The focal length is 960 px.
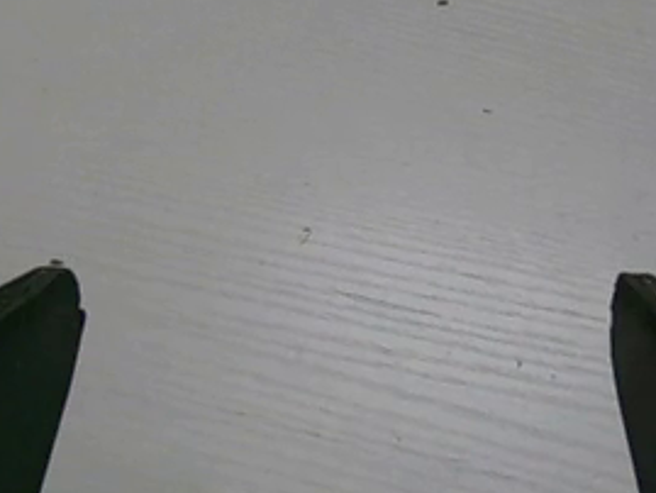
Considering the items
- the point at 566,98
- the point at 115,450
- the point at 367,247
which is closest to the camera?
the point at 115,450

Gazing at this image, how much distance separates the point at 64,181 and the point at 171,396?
0.08 metres

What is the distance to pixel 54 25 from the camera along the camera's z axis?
324mm

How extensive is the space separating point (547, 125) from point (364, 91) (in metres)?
0.06

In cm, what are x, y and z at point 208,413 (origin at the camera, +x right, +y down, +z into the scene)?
(-3.4, 4.8, 28.0)

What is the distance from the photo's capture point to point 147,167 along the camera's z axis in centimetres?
30.7

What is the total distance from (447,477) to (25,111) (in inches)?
6.90

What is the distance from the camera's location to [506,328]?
292 millimetres

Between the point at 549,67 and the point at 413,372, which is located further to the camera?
the point at 549,67

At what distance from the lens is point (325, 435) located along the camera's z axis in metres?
0.28

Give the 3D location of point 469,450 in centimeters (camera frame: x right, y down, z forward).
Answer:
(4.1, 5.8, 27.9)

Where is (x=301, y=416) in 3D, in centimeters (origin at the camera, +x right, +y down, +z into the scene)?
(-0.7, 4.8, 28.1)

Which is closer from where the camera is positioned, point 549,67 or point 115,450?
point 115,450

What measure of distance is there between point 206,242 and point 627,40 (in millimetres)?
163

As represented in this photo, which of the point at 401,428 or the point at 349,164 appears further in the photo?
the point at 349,164

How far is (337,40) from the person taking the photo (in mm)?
326

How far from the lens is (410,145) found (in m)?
0.31

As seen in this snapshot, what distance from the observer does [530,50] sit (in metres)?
0.33

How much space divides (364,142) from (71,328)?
0.17 meters

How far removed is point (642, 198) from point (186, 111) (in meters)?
0.15

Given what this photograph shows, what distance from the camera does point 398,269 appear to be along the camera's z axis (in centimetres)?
29.7

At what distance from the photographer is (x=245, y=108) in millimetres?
315

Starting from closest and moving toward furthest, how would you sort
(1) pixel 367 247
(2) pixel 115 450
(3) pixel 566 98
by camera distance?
(2) pixel 115 450
(1) pixel 367 247
(3) pixel 566 98
